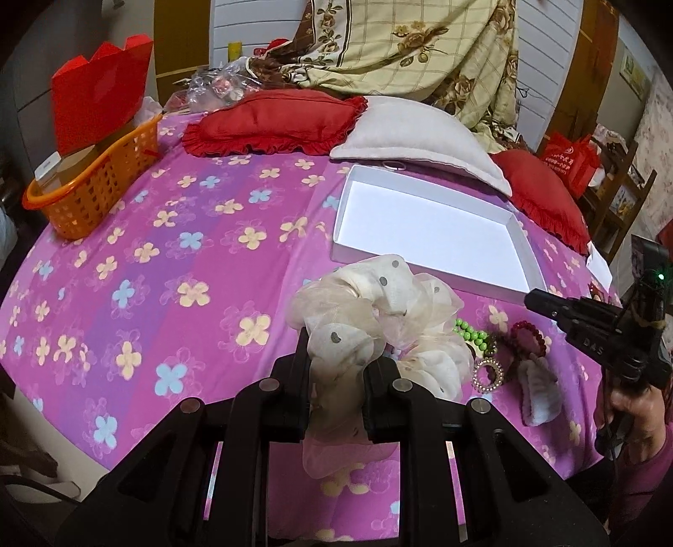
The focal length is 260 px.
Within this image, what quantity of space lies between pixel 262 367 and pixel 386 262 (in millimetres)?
163

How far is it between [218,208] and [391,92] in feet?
2.410

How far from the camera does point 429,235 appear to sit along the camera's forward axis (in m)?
0.377

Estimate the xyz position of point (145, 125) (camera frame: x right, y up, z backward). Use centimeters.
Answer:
(-34.7, 27.9, -32.5)

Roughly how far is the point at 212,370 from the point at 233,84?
94.2 cm

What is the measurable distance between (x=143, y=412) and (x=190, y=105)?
34.22 inches

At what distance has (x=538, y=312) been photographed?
0.191 meters

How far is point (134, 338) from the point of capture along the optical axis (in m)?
0.219

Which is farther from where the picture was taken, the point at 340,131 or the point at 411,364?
the point at 340,131

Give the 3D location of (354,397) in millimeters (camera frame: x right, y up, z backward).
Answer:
(8, -43, -84)

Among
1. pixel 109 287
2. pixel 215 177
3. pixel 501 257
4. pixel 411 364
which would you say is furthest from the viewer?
pixel 215 177

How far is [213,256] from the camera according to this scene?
0.997ft

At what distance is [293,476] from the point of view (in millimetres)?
169

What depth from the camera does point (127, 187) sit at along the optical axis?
35.9 centimetres

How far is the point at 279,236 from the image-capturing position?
338 millimetres

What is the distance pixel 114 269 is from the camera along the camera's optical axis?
266 millimetres

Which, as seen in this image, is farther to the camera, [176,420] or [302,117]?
[302,117]
